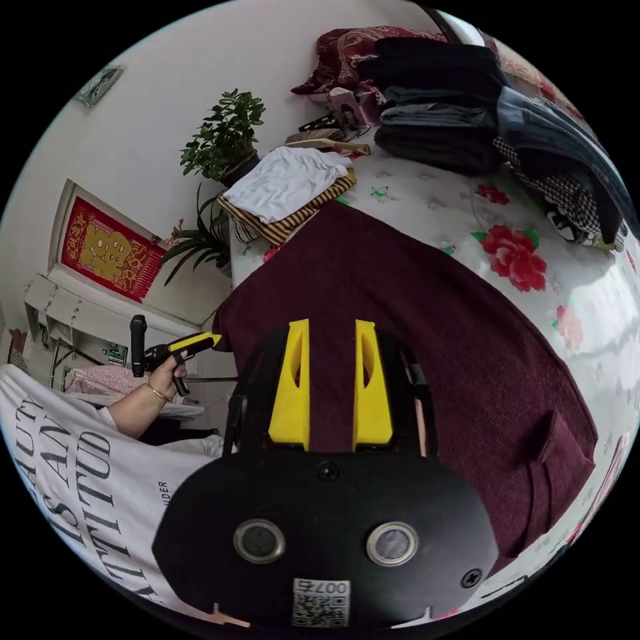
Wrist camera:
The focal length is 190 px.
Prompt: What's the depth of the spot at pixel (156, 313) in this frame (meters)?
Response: 1.39 meters

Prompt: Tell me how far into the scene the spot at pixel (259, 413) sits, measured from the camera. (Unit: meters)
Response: 0.07 meters

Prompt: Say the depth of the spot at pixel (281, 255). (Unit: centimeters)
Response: 39 centimeters

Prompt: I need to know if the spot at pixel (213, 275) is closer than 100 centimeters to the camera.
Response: no

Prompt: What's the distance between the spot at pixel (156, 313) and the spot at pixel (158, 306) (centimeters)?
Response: 9 centimeters

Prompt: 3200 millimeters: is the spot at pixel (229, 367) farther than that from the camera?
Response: no

